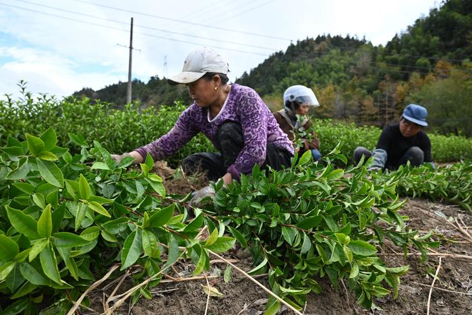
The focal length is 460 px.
Quick one: depth of the purple patterned jacket located at column 233, row 112 (m)? Leave out the unit.
2.17

Quick one: depth of the woman in purple jacket located at column 220, row 124 (m)? Leave out the unit.
2.19

Quick one: depth of the white baseball cap located at column 199, row 66 (m)? Leave out the unit.
2.06

Quick one: depth of the surface at column 205, row 54 (m)? Leave out the unit.
2.08

Quick one: depth of the surface at column 284, row 261 (m)? Leave out the unit.
1.59

